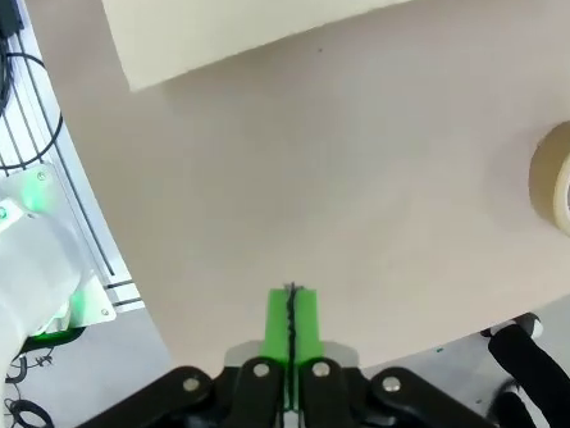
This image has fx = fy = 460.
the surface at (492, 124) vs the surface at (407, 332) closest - The surface at (492, 124)
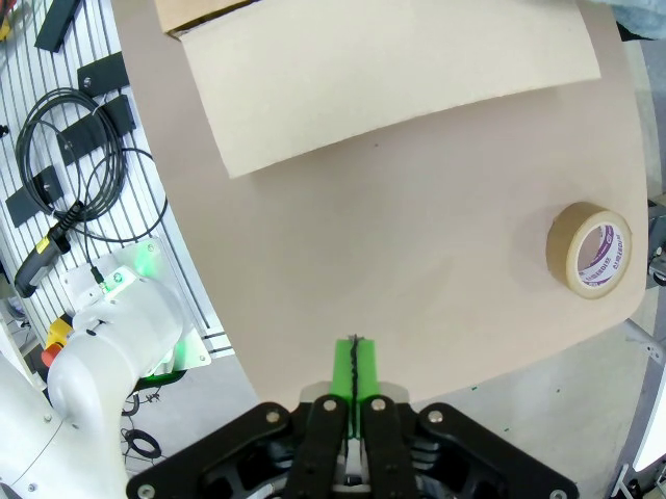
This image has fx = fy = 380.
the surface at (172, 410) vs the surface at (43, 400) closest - The surface at (43, 400)
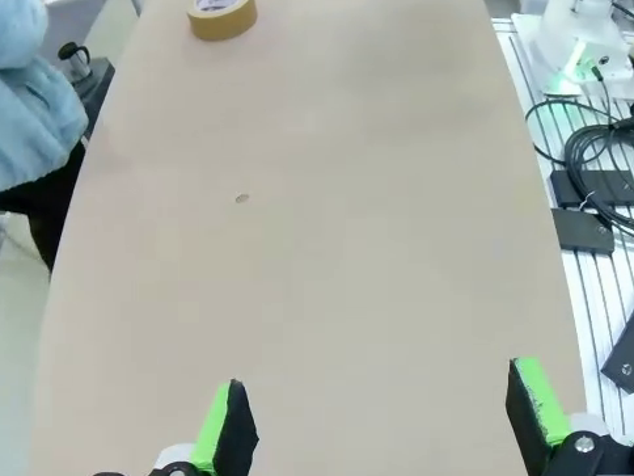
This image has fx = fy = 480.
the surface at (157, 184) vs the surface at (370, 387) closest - The surface at (370, 387)
